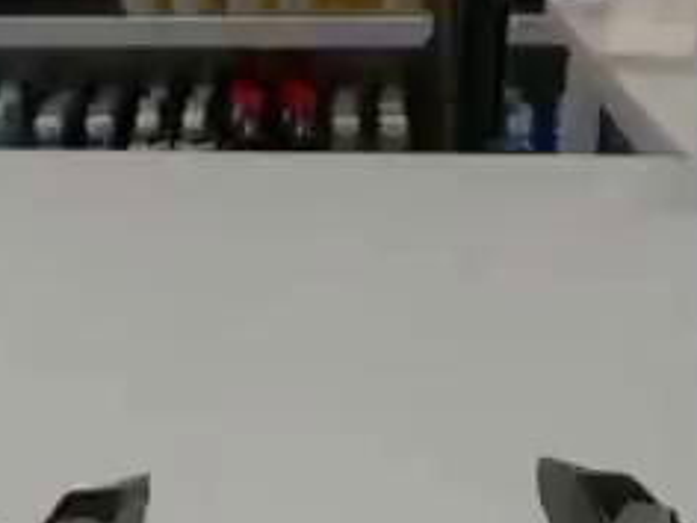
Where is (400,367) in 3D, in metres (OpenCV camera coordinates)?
(0.023, 0.047, 0.430)

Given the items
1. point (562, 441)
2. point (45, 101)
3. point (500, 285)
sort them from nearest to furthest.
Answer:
point (562, 441)
point (500, 285)
point (45, 101)

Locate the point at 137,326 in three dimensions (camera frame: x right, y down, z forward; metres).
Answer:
(-0.101, 0.031, 0.458)

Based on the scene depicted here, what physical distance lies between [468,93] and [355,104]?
0.726ft

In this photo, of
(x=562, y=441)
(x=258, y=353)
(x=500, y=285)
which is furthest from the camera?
(x=500, y=285)

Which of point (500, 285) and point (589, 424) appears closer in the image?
point (589, 424)

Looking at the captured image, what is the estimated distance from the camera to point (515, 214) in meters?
0.581

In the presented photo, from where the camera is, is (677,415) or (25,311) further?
(25,311)

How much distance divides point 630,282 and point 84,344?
278 millimetres

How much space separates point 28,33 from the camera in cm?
129.3

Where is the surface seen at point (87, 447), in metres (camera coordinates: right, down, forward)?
(-0.103, 0.073, 0.376)

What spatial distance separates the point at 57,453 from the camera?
372mm

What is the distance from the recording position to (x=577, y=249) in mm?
537

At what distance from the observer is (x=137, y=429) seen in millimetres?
386

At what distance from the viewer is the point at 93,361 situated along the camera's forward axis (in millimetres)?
431

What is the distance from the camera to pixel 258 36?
1308mm

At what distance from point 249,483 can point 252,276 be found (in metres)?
0.165

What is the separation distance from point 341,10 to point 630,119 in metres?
0.629

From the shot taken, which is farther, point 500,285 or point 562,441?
point 500,285

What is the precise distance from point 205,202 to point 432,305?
178 millimetres

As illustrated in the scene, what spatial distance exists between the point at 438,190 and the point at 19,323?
0.886 ft

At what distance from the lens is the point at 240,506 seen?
0.348 metres

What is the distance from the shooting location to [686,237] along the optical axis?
55.6 centimetres
